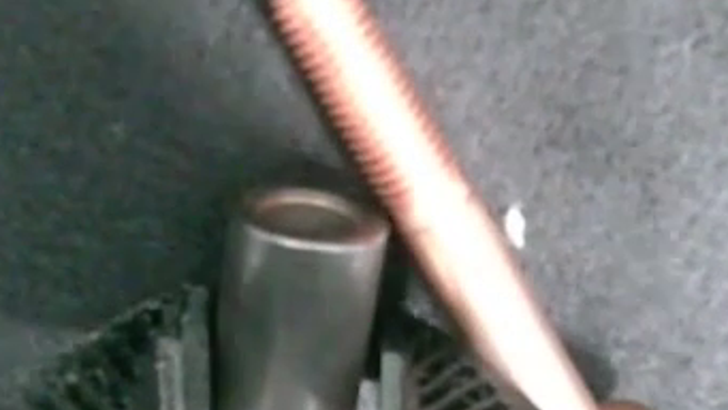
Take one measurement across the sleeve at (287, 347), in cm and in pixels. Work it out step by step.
True size ~ 2.0 cm
Endpoints: (214, 335), (366, 361)
Apparent size = sqrt((366 - 214)**2 + (361 - 335)**2) = 154 px
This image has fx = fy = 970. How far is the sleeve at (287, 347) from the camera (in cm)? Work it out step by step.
Distance = focal length * true size / apparent size = 970 * 2.0 / 154 = 12.6 cm
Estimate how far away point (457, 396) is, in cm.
10.8
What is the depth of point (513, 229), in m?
0.140
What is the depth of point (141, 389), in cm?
11.4
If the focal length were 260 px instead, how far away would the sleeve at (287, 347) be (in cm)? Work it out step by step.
Distance = focal length * true size / apparent size = 260 * 2.0 / 154 = 3.4 cm
